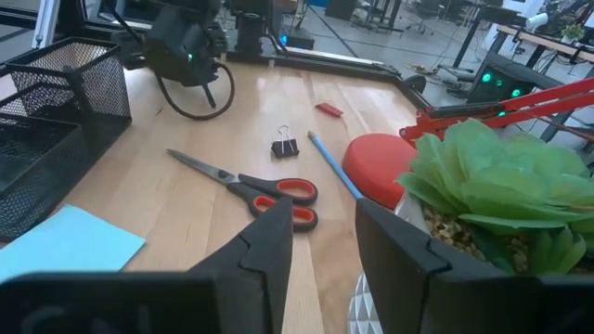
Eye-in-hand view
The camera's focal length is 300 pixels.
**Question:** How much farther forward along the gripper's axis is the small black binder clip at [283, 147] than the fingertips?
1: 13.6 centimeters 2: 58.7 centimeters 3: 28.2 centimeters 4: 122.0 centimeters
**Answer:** 3

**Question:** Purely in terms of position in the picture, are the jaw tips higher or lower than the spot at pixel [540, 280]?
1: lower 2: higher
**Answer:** 2

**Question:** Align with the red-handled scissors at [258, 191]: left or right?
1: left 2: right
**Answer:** 1

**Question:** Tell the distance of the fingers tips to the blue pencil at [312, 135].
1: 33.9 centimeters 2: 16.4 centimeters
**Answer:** 1

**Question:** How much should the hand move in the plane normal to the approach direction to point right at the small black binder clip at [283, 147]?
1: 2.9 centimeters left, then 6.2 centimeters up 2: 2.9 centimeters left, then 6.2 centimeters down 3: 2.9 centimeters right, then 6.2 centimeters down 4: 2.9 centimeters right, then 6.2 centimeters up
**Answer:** 2

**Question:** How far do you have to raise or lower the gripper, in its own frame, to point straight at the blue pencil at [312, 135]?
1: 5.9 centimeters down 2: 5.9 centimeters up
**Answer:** 1

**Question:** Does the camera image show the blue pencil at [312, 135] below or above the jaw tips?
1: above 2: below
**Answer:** 1

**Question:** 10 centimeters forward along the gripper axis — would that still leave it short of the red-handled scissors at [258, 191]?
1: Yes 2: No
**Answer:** 1

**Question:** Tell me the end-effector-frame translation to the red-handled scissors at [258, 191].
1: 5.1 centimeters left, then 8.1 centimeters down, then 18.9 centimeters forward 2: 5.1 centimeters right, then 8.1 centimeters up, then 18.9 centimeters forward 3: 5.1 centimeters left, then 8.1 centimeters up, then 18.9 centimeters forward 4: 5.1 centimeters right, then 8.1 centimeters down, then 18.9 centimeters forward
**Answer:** 1

